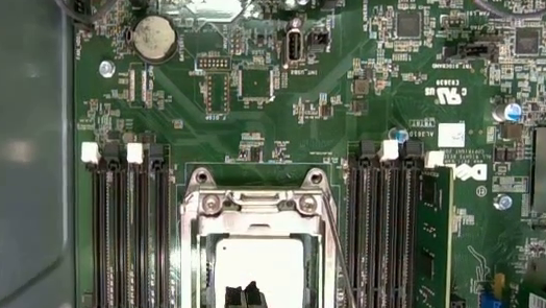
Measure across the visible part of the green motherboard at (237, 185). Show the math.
Actual span ≈ 22.5 cm
Edges: (76, 181), (532, 193)
Span in the image = sqrt((532 - 76)^2 + (193 - 181)^2) = 456 px
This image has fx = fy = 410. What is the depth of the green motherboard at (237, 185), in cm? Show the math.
Distance = focal length * actual span / span in the image = 410 * 22.5 / 456 = 20.2 cm
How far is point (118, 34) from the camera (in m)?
0.200
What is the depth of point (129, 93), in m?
0.201
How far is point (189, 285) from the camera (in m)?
0.203
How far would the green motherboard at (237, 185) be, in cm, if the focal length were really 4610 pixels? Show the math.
Distance = focal length * actual span / span in the image = 4610 * 22.5 / 456 = 227.5 cm
